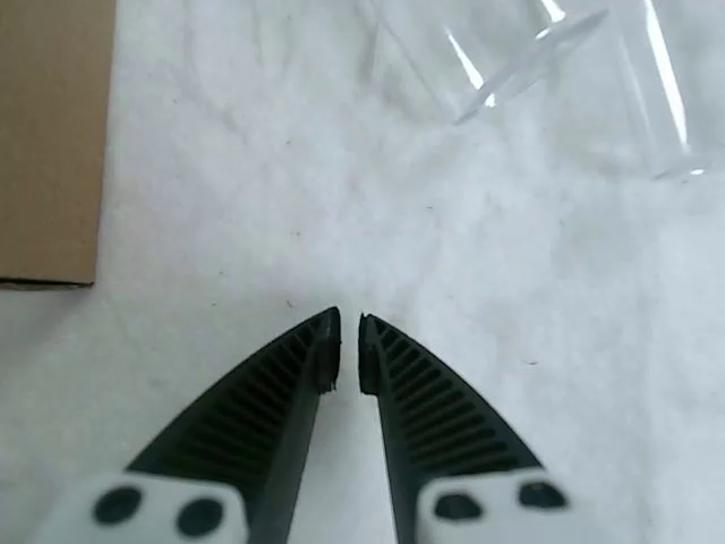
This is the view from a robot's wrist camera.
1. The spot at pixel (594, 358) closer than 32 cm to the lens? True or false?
True
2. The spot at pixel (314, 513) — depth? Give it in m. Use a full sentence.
Along the camera's viewing axis, the spot at pixel (314, 513) is 0.17 m out.
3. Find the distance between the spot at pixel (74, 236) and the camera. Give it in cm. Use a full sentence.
From where the picture was taken, the spot at pixel (74, 236) is about 16 cm away.
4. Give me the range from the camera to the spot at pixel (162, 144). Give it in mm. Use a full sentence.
Relative to the camera, the spot at pixel (162, 144) sits at a depth of 180 mm.
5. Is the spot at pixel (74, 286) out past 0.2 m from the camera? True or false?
False
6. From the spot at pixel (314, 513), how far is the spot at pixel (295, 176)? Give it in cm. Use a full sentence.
In the real scene, the spot at pixel (314, 513) and the spot at pixel (295, 176) are separated by 11 cm, point to point.
